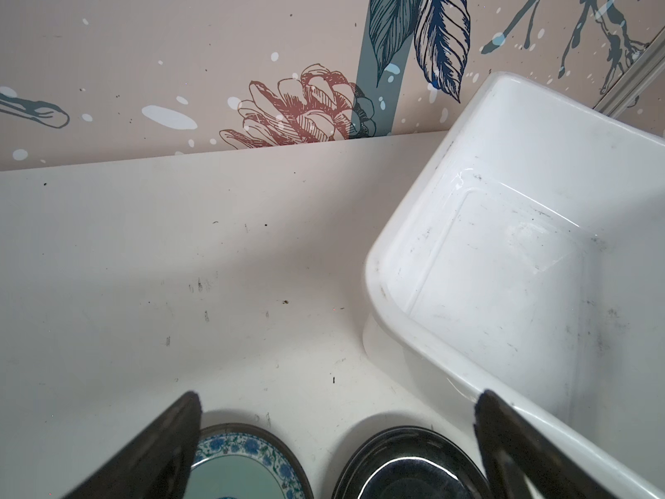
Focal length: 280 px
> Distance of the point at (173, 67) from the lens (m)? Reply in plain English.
The depth at the point at (173, 67) is 0.353 m.
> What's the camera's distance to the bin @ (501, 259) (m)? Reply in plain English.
The depth of the bin @ (501, 259) is 0.394 m.
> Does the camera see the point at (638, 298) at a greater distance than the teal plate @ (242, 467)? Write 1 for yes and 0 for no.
1
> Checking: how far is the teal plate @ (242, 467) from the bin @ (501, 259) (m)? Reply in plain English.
The distance from the teal plate @ (242, 467) to the bin @ (501, 259) is 0.385 m.
